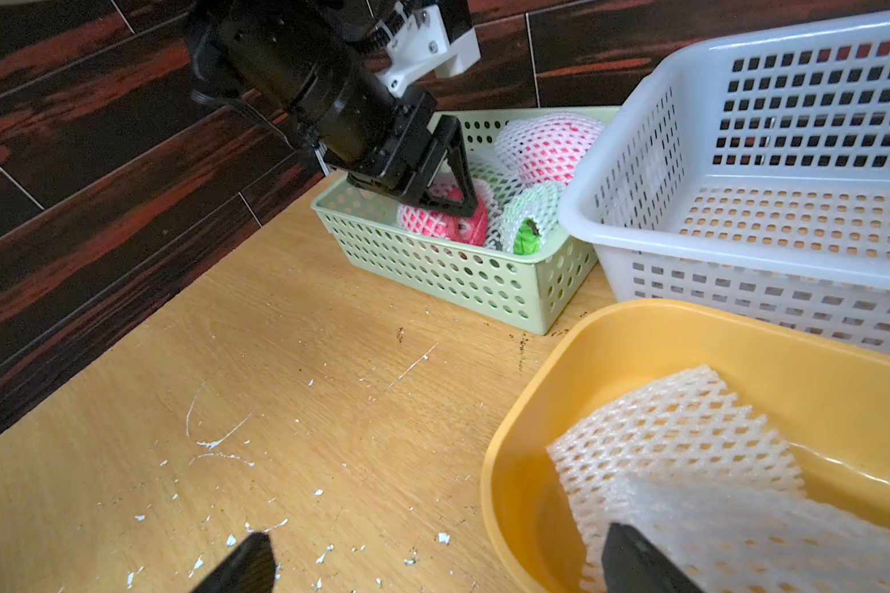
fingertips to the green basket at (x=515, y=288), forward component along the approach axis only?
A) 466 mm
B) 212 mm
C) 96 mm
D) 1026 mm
B
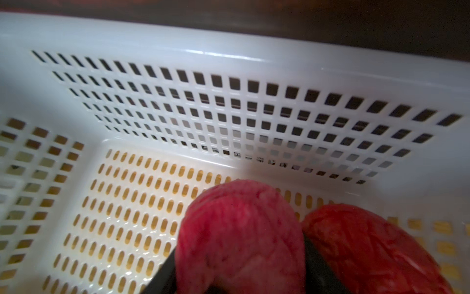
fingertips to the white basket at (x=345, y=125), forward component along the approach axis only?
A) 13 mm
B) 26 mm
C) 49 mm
B
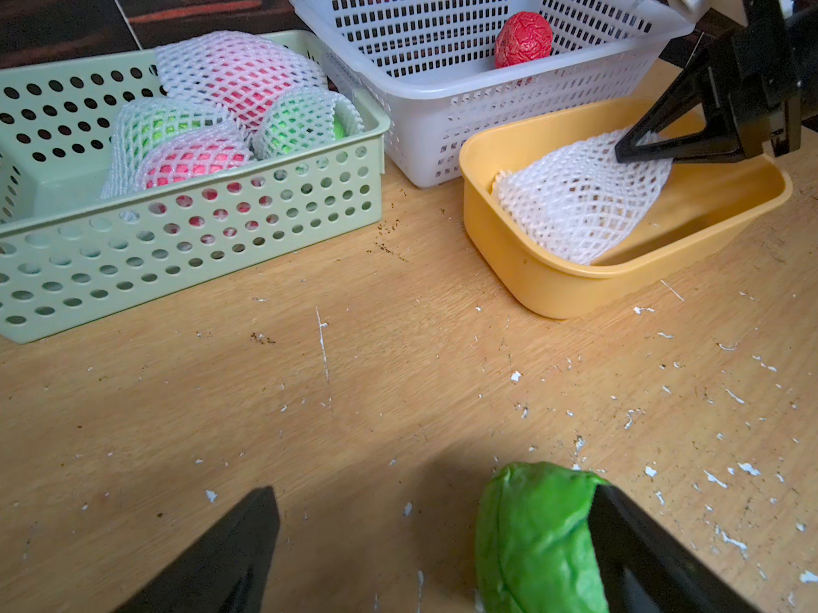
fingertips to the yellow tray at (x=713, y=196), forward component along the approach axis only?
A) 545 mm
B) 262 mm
B
